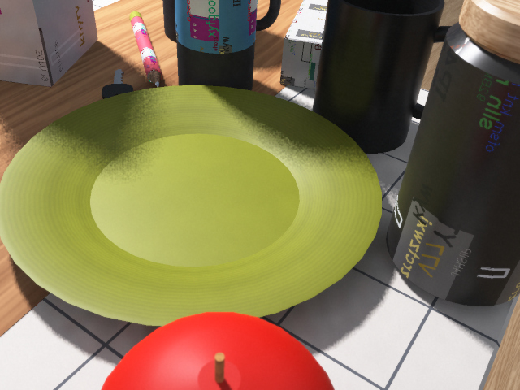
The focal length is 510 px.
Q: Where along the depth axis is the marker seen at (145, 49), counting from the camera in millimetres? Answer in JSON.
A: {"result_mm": 435}
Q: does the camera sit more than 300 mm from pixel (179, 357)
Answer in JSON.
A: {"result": false}
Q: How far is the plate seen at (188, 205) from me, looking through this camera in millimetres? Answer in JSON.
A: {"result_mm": 296}
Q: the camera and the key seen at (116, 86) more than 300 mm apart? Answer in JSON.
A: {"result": true}
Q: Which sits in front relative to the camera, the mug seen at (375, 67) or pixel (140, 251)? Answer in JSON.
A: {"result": "pixel (140, 251)"}
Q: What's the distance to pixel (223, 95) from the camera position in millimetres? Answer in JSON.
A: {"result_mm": 375}
